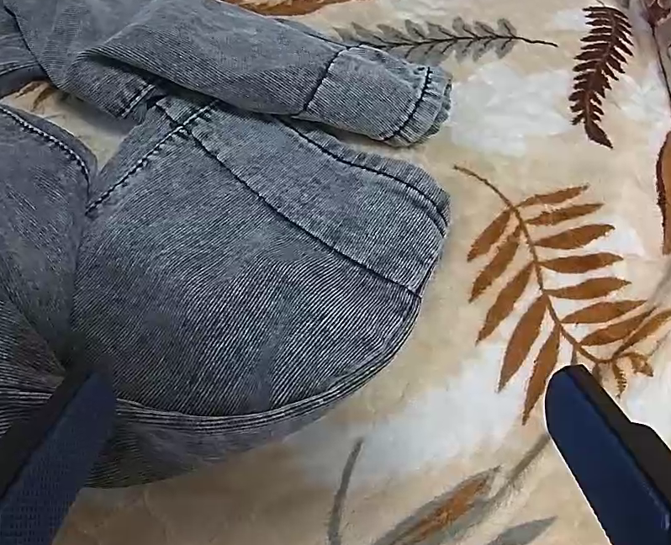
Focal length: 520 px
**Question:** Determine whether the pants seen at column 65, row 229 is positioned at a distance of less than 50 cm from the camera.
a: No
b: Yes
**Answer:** b

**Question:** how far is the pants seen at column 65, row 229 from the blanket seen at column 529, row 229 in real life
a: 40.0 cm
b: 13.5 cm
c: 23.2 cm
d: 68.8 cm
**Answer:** c

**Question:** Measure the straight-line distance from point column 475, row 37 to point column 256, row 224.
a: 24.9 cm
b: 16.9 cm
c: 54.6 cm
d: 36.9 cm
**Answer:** a

